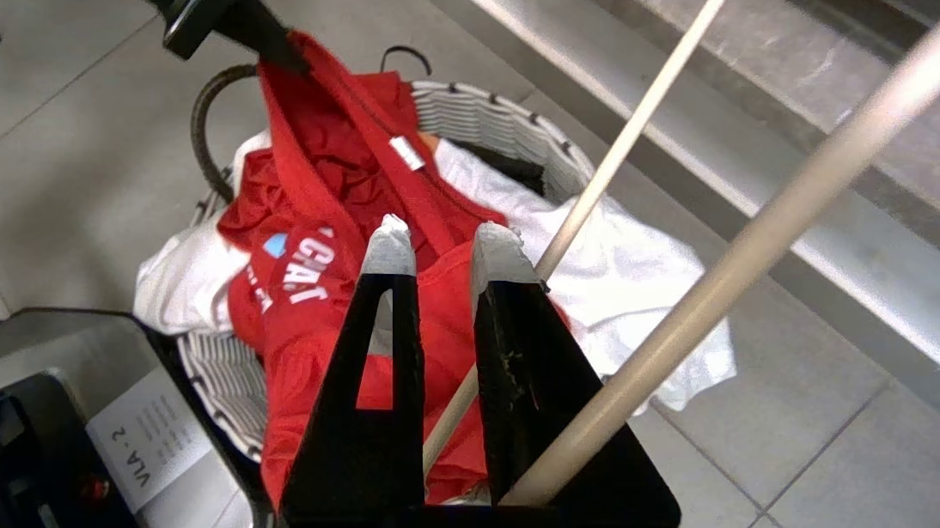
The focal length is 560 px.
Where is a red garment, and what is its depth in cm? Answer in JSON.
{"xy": [330, 180], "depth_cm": 43.0}
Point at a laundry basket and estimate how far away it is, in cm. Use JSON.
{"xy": [472, 116], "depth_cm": 51.0}
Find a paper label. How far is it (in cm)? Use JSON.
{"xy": [147, 433], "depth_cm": 53.1}
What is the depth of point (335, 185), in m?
0.432
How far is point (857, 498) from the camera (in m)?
0.633
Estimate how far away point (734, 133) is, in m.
0.612
